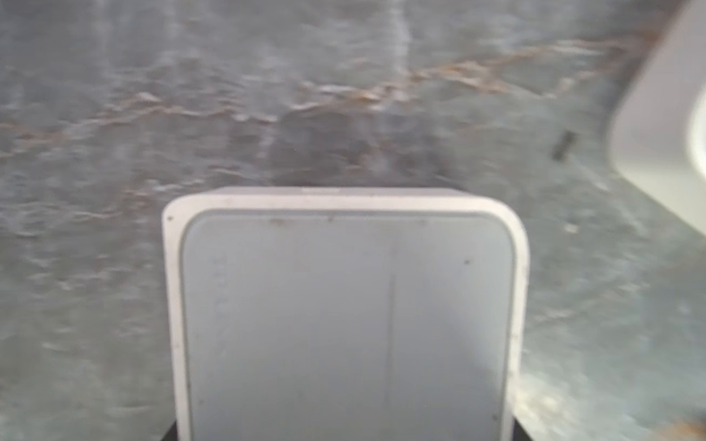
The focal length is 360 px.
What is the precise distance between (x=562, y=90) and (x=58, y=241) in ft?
0.426

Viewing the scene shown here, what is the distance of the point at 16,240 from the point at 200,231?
0.063 m

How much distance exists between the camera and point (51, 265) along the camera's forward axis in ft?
0.295

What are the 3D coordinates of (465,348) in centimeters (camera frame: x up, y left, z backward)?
(-2.3, -2.1, -6.9)

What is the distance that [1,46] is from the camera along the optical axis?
0.271 feet

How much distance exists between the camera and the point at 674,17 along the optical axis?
9.0 cm

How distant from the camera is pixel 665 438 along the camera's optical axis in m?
0.105

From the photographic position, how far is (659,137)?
0.257 feet

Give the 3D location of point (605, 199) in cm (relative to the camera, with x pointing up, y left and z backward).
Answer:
(0.5, -6.3, -9.5)

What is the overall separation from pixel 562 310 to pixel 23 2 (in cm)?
15.0

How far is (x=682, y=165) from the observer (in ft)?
0.246

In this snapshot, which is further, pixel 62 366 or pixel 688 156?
pixel 62 366

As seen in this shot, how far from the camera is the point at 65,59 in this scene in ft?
0.275

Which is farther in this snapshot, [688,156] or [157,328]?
[157,328]

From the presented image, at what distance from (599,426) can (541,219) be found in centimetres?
5.8

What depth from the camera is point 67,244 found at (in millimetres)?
90

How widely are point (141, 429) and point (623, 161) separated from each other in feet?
0.459

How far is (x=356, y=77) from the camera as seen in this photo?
0.088 m

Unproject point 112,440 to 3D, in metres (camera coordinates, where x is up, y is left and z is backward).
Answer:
(-0.058, 0.067, -0.097)
